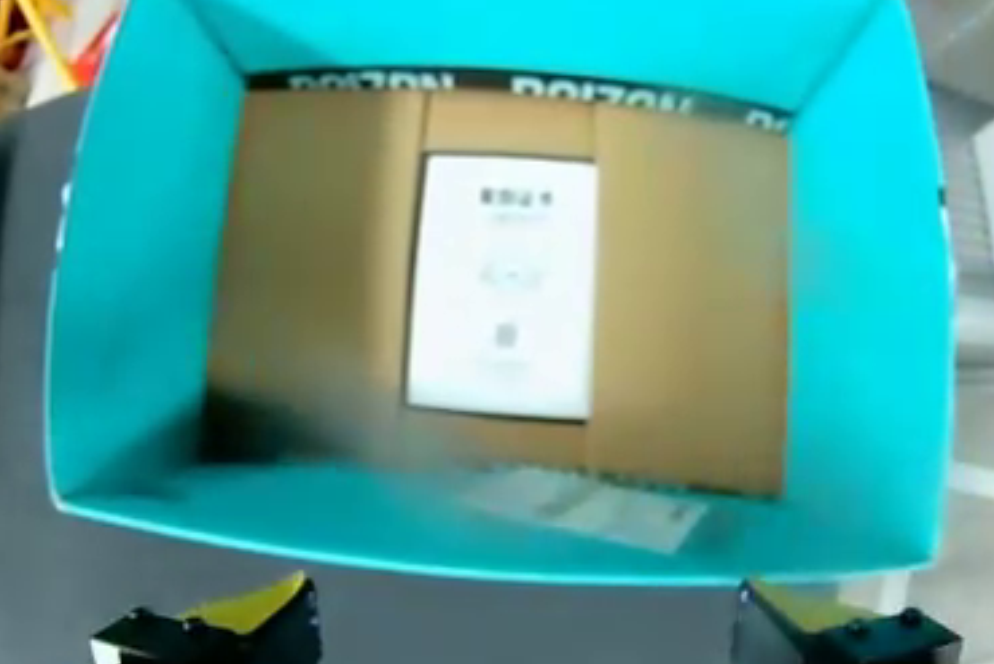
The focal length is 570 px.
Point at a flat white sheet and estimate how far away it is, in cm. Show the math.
Position in the image: (506, 286)
Edges: (497, 414), (511, 156)
Size in pixels = sqrt((511 - 497)^2 + (414 - 156)^2) = 258 px
Real size: about 16.4 cm
Depth = focal length * real size / size in pixels = 570 * 16.4 / 258 = 36.2 cm
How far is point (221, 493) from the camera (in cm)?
25.3
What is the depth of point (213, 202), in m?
0.32
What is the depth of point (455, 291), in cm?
34.4
